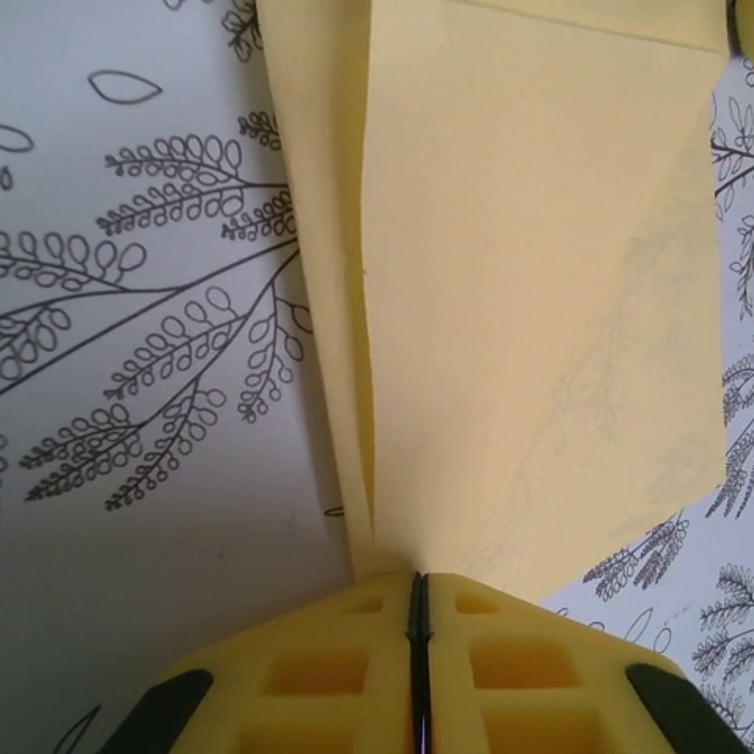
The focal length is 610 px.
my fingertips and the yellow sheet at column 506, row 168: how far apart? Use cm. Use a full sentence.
Measured at the fingertips, my distance to the yellow sheet at column 506, row 168 is 6.8 centimetres.

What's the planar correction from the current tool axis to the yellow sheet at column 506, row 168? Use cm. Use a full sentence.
To center the yellow sheet at column 506, row 168 on the tool axis, the gripper moves 1.4 centimetres to the right and 6.0 centimetres up.

